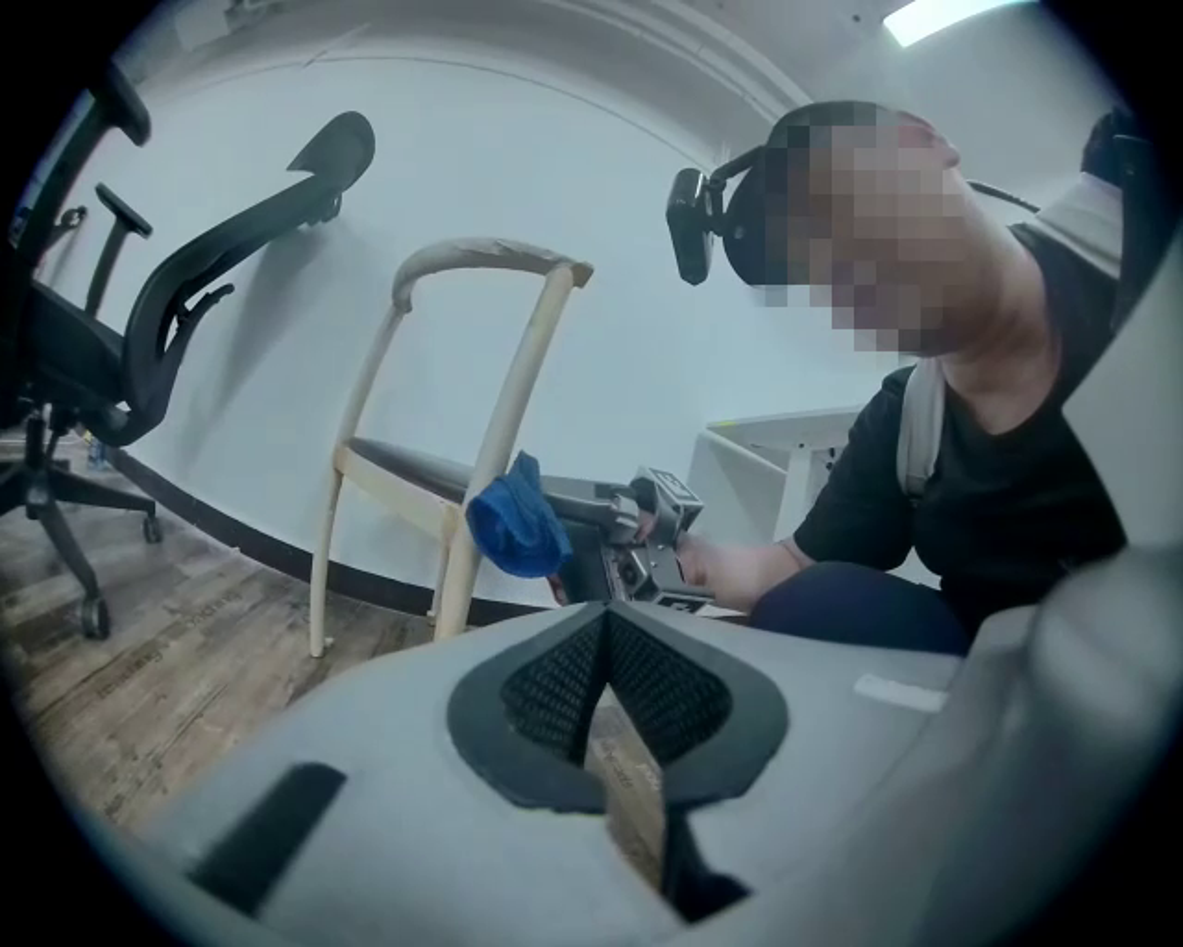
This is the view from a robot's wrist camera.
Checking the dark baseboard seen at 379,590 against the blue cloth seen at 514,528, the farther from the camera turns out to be the dark baseboard.
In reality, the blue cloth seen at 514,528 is 6.5 centimetres wide.
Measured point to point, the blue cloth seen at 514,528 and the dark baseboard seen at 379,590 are 68.5 centimetres apart.
